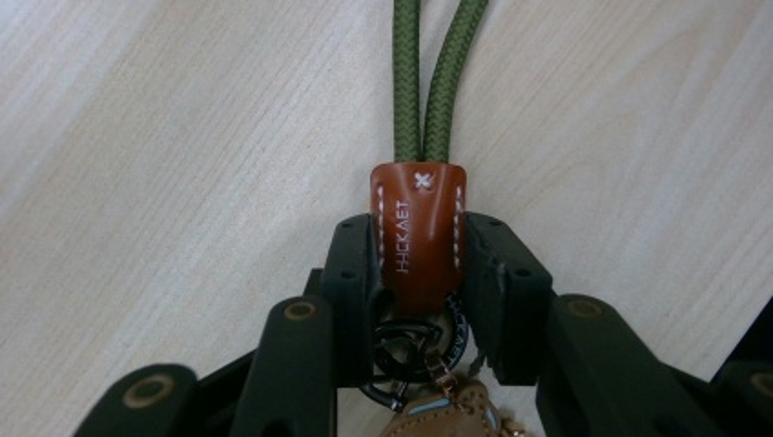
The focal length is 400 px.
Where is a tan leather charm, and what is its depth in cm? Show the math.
Position in the image: (416, 188)
Edges: (418, 162), (418, 314)
Size in pixels = 314 - 162 = 152 px
Actual size ~ 3.4 cm
Depth = focal length * actual size / size in pixels = 400 * 3.4 / 152 = 8.9 cm
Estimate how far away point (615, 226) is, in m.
0.11
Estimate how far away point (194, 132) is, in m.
0.11
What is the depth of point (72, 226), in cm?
11.3
